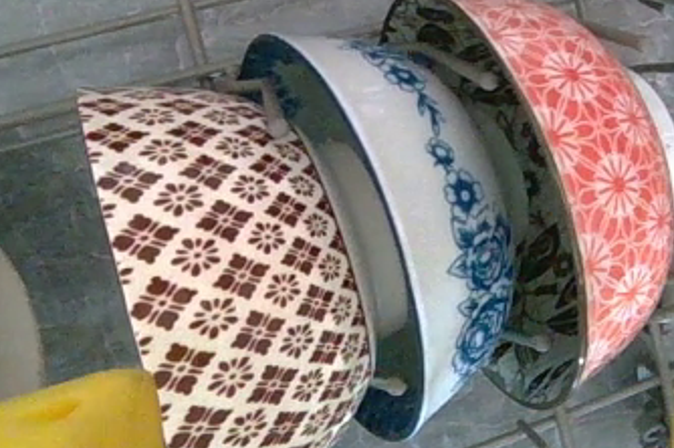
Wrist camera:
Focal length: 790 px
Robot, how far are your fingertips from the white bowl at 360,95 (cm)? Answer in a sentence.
From the end effector fingertips to the white bowl at 360,95 it is 9.8 cm.

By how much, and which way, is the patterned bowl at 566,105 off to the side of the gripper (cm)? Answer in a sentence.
The side offset from the fingertips to the patterned bowl at 566,105 works out to 3.2 cm to the right.

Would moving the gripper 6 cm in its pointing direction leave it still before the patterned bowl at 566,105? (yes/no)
yes

